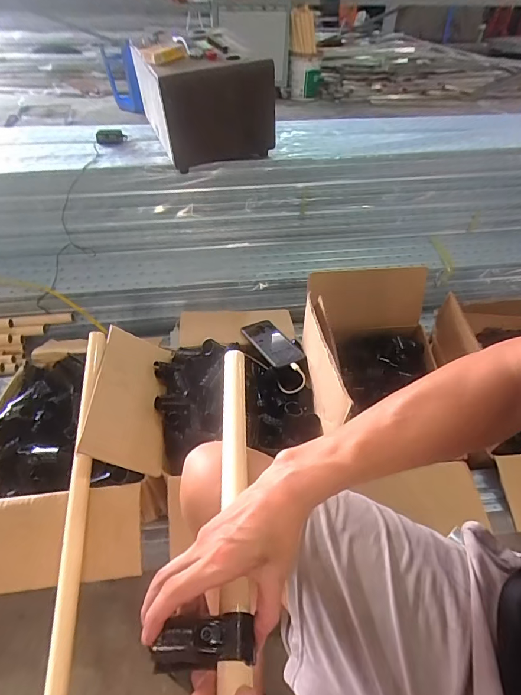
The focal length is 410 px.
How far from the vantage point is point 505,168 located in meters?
1.221

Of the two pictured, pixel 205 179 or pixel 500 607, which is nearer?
pixel 500 607

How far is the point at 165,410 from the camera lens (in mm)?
736

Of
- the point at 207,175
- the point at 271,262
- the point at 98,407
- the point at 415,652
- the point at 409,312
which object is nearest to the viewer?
the point at 415,652

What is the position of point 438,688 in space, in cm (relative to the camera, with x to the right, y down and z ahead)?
(14.6, 27.9, 33.5)

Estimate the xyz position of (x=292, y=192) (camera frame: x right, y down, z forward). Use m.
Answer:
(0.088, -0.431, 1.143)

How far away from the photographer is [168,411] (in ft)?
2.419

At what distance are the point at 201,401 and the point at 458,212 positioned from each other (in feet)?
3.344

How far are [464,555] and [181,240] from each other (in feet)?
3.323

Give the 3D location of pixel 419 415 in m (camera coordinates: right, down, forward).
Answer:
(0.137, 0.059, 0.353)

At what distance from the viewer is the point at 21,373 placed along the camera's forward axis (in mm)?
830

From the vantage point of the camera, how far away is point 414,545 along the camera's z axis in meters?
0.398

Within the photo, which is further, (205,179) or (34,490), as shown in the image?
(205,179)

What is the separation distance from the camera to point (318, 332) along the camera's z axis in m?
0.725

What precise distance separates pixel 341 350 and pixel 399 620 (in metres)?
0.599

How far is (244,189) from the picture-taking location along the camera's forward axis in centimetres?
111.5

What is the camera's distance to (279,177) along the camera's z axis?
1110mm

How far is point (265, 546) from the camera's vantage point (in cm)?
32.5

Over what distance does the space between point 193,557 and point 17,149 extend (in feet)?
3.944

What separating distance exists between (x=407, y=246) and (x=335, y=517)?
1.040 m

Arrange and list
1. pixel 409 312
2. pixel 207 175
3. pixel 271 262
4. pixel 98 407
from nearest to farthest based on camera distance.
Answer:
pixel 98 407
pixel 409 312
pixel 207 175
pixel 271 262

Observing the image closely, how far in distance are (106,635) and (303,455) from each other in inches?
24.88

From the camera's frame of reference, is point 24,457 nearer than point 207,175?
Yes
